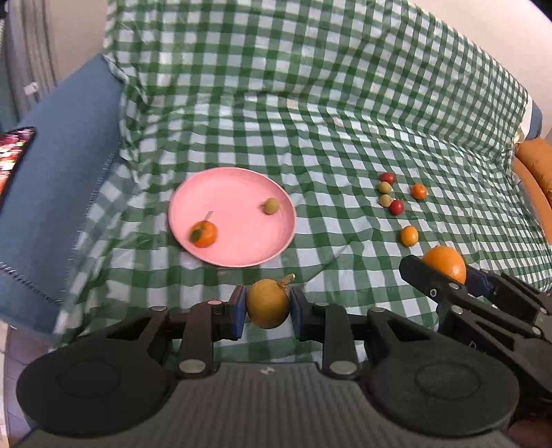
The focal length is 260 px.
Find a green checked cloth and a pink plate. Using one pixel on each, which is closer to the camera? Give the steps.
Green checked cloth: at (321, 97), depth ≈ 66.2 cm
Pink plate: at (252, 237), depth ≈ 39.8 cm
Depths: 39.8 < 66.2
Answer: pink plate
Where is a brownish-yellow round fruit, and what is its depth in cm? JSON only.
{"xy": [267, 301], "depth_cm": 13.1}
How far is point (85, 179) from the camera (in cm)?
31.4
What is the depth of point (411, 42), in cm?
53.7
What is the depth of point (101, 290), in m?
0.275
